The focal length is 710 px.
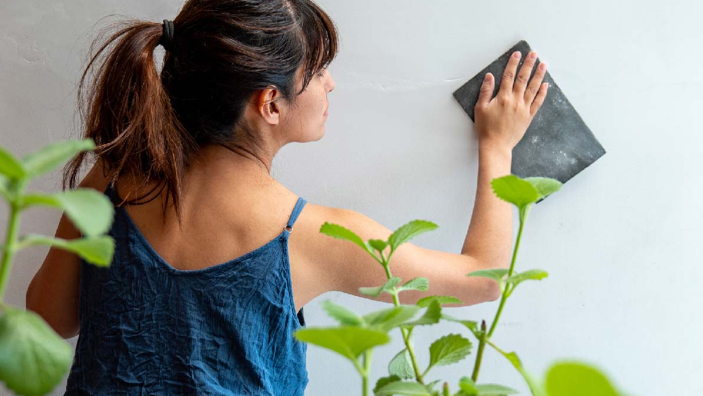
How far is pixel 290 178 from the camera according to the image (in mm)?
1407

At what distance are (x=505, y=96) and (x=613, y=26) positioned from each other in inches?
9.4

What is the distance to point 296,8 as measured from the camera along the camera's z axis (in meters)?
1.13

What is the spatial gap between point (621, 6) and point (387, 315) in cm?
110

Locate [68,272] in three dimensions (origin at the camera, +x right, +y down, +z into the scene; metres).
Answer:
(-0.48, 0.13, 1.22)

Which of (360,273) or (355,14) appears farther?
(355,14)

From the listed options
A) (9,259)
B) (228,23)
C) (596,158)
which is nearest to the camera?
(9,259)

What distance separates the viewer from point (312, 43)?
1.15 m

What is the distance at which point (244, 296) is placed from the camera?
1079mm

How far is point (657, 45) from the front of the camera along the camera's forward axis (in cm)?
130

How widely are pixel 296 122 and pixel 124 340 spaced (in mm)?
429

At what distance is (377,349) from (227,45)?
2.13ft

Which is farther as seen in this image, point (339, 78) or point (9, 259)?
point (339, 78)

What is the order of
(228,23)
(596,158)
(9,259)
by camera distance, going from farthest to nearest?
(596,158) → (228,23) → (9,259)

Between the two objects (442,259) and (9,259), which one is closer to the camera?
(9,259)

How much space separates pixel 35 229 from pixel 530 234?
0.98 meters

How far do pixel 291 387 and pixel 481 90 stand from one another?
63cm

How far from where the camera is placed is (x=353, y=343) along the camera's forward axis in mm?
345

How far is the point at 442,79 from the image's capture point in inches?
52.8

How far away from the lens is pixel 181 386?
1.06 metres

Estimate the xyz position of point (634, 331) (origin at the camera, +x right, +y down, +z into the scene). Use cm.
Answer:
(55, 26, 138)

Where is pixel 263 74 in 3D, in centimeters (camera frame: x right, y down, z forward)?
(-13, -19, 107)

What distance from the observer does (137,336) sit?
3.54 ft
